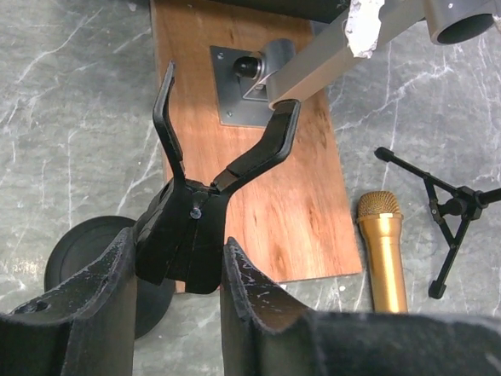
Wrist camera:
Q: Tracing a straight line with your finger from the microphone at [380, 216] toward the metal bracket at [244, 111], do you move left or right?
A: left
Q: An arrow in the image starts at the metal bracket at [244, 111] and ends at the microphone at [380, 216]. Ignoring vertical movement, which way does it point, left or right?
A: right
